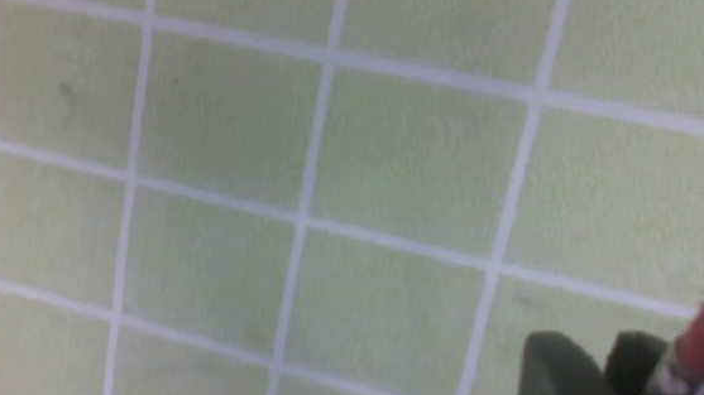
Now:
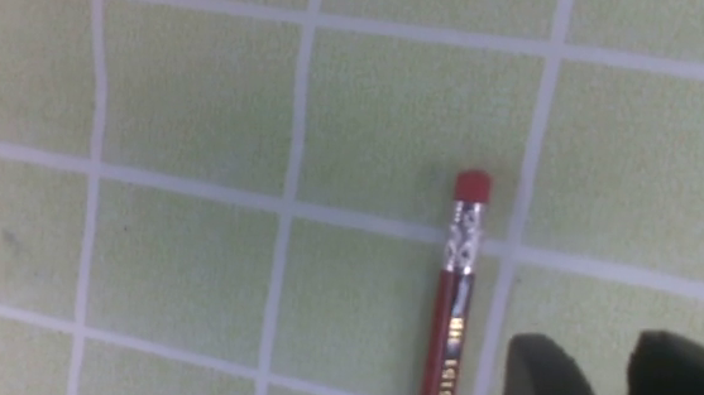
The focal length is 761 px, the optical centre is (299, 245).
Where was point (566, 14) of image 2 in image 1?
out of view
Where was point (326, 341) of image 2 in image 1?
[362, 184]
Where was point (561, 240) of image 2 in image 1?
[588, 82]
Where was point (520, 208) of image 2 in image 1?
[551, 52]
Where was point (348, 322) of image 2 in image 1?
[383, 166]
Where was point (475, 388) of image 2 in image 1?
[500, 225]
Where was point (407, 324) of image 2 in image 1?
[439, 167]
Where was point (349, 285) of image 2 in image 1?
[386, 131]
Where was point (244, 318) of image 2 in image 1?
[286, 164]
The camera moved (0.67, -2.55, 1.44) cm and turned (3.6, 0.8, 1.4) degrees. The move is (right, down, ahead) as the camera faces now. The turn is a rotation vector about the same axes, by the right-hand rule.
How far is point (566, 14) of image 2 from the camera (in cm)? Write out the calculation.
Same point in image 1: out of view, so can't triangulate
Estimated depth ≈ 15.0 cm
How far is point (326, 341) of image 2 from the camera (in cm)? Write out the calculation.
Same point in image 1: (362, 184)
Lens distortion: small
With the camera's turn undone = (362, 184) rotated by (-3.6, -0.8, -1.4) degrees = (350, 231)
Parallax in y = 231 - 341 = -110 px
Pixels from centre = 231 - 245 = -14 px
Depth = (focal length * move down - pixels from centre * move ahead) / parallax = (761 * (-2.55) - (-14) * 1.44) / (-110) = (-1940.55 - (-20.16)) / (-110) = -1920.39 / (-110) = 17.5 cm
